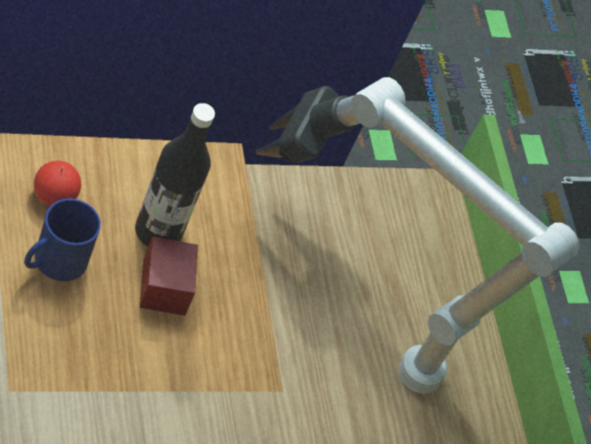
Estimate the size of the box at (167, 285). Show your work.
True size ≈ 10.6 cm
Edges: (163, 311), (175, 240)
Size in pixels = √((175 − 163)² + (311 − 240)²) = 72 px
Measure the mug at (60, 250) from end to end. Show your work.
True size ≈ 12.5 cm
Edges: (48, 277), (84, 202)
Size in pixels = √((84 − 48)² + (277 − 202)²) = 83 px
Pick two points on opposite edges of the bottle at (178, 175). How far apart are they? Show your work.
True size ≈ 7.3 cm
Edges: (156, 167), (202, 185)
Size in pixels = √((202 − 156)² + (185 − 167)²) = 49 px
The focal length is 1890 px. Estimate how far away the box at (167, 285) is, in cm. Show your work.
Distance from the camera = focal length × true size ÷ size in pixels = 1890 × 10.6 ÷ 72 = 278.2 cm
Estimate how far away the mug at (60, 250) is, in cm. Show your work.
Distance from the camera = focal length × true size ÷ size in pixels = 1890 × 12.5 ÷ 83 = 284.6 cm
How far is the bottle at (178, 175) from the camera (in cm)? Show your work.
Distance from the camera = focal length × true size ÷ size in pixels = 1890 × 7.3 ÷ 49 = 281.6 cm
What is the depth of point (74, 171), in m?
2.870
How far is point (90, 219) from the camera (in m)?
2.810
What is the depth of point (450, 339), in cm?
276.1
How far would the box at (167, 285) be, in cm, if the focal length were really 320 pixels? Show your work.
Distance from the camera = focal length × true size ÷ size in pixels = 320 × 10.6 ÷ 72 = 47.1 cm
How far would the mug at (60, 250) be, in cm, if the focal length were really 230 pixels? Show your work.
Distance from the camera = focal length × true size ÷ size in pixels = 230 × 12.5 ÷ 83 = 34.6 cm
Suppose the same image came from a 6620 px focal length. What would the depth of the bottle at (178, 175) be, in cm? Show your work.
Distance from the camera = focal length × true size ÷ size in pixels = 6620 × 7.3 ÷ 49 = 986.2 cm
